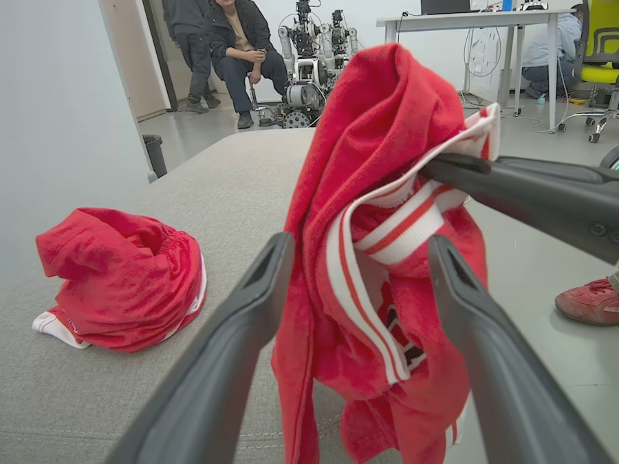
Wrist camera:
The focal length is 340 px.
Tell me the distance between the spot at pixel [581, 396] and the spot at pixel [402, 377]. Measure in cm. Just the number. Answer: 67.5
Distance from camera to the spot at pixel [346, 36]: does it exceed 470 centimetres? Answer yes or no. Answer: No.
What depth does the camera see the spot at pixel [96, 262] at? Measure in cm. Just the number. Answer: 30.2
